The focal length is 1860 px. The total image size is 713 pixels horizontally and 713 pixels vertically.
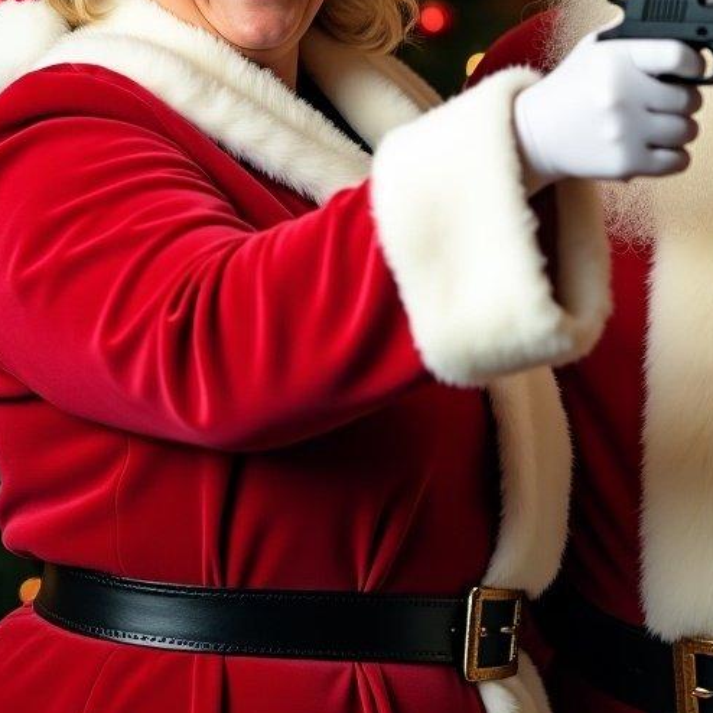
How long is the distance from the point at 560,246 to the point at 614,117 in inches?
7.1

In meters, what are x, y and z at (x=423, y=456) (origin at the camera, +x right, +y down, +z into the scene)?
(0.07, 0.10, 1.82)

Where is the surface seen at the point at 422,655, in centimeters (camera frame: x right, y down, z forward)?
(7, 29, 185)

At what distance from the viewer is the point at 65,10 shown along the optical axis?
2.03 m

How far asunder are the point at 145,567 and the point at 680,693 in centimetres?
65

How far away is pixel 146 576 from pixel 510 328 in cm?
52

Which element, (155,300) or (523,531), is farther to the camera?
(523,531)

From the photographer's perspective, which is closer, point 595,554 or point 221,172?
point 221,172

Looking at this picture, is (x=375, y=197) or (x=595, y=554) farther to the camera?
(x=595, y=554)

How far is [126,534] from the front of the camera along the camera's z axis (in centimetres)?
180

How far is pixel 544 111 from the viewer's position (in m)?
1.48

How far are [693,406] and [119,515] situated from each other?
0.66 metres

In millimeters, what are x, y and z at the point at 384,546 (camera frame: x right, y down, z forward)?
(28, 182, 1804)

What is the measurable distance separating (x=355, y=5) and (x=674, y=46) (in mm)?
846

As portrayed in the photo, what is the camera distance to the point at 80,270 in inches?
64.2

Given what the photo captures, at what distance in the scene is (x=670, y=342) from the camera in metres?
2.07

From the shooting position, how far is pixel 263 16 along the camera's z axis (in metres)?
1.97

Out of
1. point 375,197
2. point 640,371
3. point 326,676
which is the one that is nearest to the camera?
point 375,197

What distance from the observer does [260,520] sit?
177 cm

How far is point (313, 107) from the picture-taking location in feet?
7.13

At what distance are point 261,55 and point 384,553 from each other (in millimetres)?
585

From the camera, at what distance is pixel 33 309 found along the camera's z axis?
1.67 m

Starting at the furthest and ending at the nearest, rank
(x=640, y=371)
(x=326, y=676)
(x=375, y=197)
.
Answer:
(x=640, y=371)
(x=326, y=676)
(x=375, y=197)
